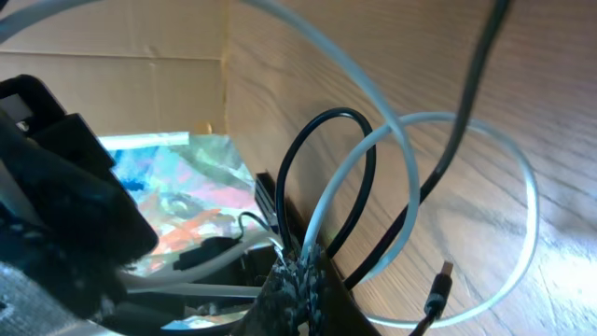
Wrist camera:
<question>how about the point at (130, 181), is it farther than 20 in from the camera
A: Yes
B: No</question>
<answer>A</answer>
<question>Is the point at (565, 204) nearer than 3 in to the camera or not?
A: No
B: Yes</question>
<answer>A</answer>
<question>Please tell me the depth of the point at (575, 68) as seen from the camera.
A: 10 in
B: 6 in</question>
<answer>B</answer>
